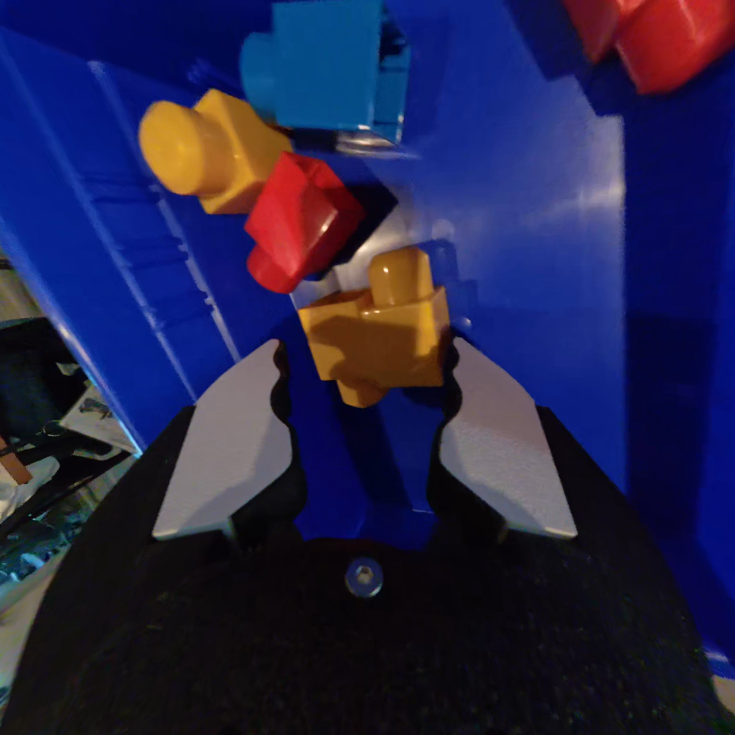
Looking through the camera, the yellow block at x=381, y=338 is about thirteen centimetres away.
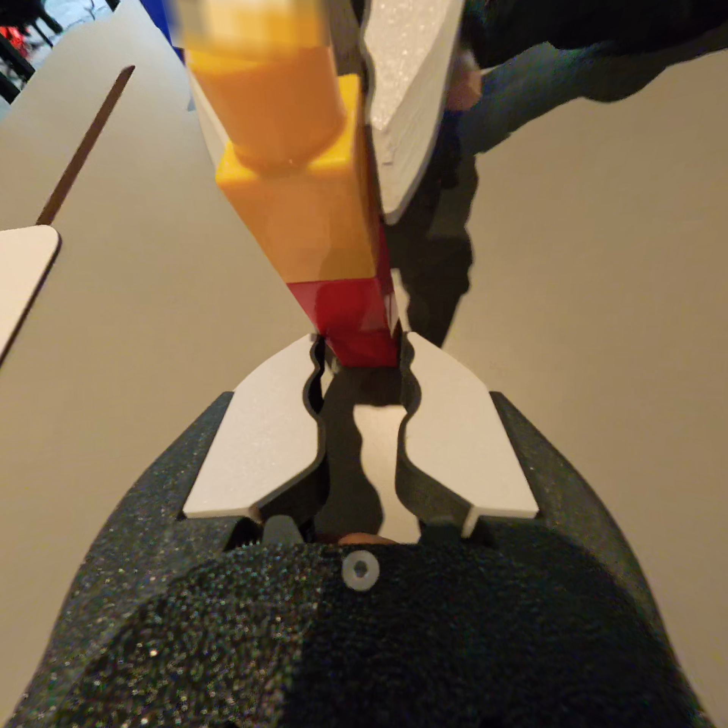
Looking through the camera, the pale board at x=23, y=275 is about twenty-five centimetres away.
